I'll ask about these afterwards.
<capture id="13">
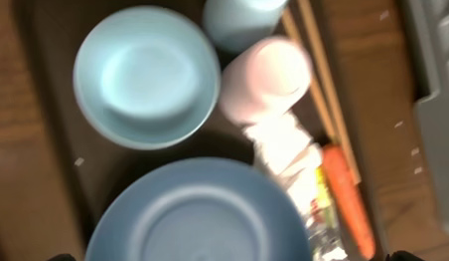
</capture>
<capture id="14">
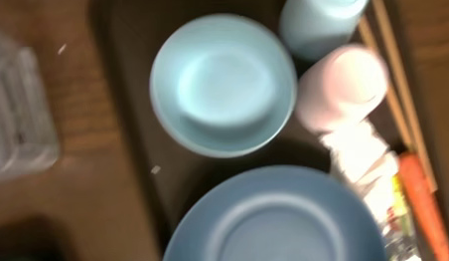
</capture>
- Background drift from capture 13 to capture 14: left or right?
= right
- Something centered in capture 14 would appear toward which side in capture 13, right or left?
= left
